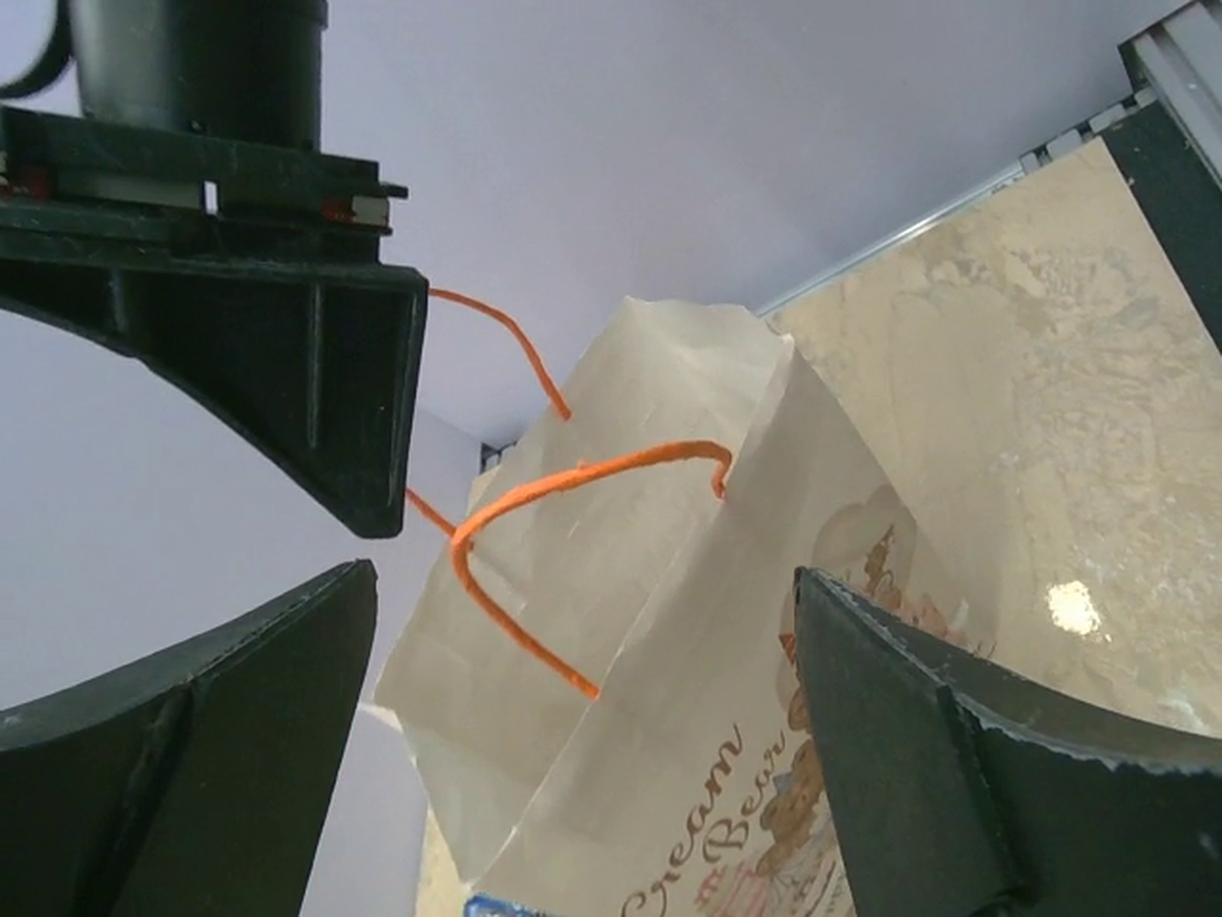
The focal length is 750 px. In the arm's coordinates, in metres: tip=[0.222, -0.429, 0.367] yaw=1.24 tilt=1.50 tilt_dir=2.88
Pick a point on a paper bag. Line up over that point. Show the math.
Paper bag: at (669, 633)
Going straight down, the gripper lands at: (1126, 824)
Offset right in the image ~ -0.047 m
Offset up in the image ~ 0.029 m
Image right, in the arm's axes = (cos(yaw), sin(yaw)) = (cos(1.24), sin(1.24)) = (0.325, 0.946)
Image up, in the arm's axes = (-sin(yaw), cos(yaw)) = (-0.946, 0.325)
Move = offset right * image right + offset up * image up = -0.047 * (0.325, 0.946) + 0.029 * (-0.946, 0.325) = (-0.043, -0.035) m
Goal = tip + move = (0.222, -0.429) + (-0.043, -0.035) = (0.179, -0.464) m
Distance to move = sqrt((-0.043)**2 + (-0.035)**2) = 0.055 m
Lined up already (within 0.02 m)? 0.055 >= 0.02, so no
